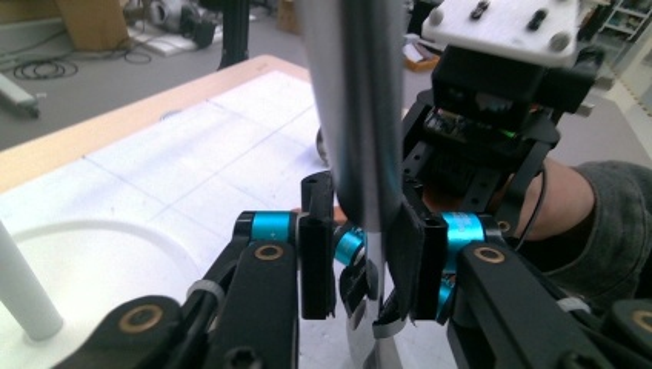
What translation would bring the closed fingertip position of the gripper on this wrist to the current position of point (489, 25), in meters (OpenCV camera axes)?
(0.054, -0.069, 0.015)

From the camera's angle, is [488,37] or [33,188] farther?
[33,188]

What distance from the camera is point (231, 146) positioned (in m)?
0.451

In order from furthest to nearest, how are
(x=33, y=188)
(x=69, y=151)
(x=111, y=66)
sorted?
1. (x=111, y=66)
2. (x=69, y=151)
3. (x=33, y=188)

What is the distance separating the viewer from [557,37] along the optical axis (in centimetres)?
11.3

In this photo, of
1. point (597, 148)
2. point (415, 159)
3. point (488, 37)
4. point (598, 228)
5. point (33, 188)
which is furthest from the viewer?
point (597, 148)

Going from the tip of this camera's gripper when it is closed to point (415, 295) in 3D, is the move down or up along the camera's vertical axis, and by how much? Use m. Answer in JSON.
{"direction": "down", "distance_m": 0.019}

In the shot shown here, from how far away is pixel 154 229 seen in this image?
0.312 metres

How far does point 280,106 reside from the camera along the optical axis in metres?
0.560

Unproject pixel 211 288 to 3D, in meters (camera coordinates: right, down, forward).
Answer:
(-0.023, 0.021, 0.066)

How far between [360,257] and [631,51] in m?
5.166

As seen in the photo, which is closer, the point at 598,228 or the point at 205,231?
the point at 598,228

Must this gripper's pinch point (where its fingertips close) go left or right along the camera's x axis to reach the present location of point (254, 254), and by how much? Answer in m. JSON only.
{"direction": "left", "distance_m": 0.025}

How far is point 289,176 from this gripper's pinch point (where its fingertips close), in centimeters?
32.1

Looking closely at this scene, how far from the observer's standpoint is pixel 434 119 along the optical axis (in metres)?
0.170

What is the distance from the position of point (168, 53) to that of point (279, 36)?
101.7 cm

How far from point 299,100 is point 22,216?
41.0 cm

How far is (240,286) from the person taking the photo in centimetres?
6.0

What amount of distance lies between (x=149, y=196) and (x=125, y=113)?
0.695 ft

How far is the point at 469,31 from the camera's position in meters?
0.129

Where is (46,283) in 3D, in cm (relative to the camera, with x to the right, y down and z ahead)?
(-21.5, 7.7, 25.5)

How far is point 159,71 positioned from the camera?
1.905 metres

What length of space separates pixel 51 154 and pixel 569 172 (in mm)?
514

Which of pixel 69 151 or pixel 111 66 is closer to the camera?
pixel 69 151

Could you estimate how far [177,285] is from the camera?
0.905ft

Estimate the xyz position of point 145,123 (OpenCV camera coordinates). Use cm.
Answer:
(-25.8, -8.6, 47.4)

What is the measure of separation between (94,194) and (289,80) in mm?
408
